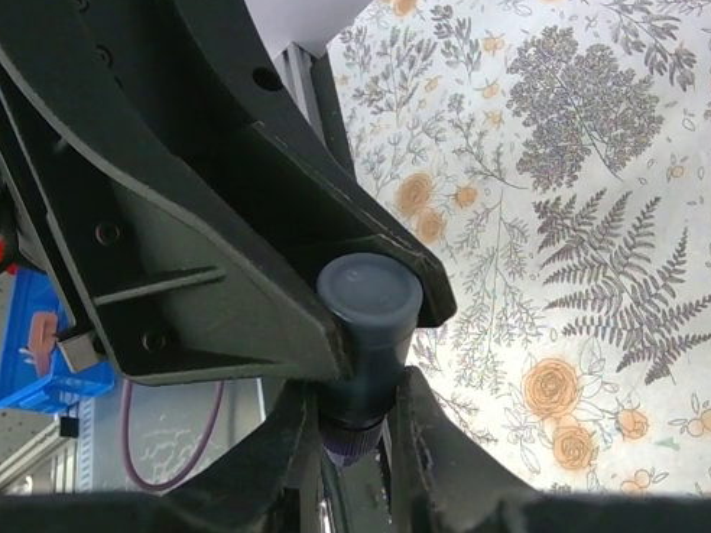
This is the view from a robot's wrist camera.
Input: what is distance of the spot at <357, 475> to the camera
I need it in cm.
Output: That's 49.3 centimeters.
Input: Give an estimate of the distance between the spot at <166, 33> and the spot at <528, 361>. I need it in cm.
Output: About 33.3 centimeters.
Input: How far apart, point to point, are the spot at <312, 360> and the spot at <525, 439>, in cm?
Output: About 32.9 centimeters apart.
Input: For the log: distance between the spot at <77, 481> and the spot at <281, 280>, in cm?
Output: Close to 82.1 centimeters.
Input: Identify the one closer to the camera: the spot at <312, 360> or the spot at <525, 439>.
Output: That's the spot at <312, 360>.
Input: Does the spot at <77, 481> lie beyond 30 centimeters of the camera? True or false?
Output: True
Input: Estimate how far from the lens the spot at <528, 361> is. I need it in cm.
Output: It's about 42.3 centimeters away.
